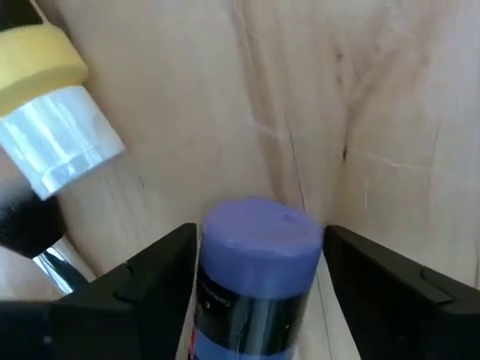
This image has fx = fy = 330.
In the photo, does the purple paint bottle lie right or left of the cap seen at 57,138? Right
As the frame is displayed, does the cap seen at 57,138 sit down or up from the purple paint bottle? Up
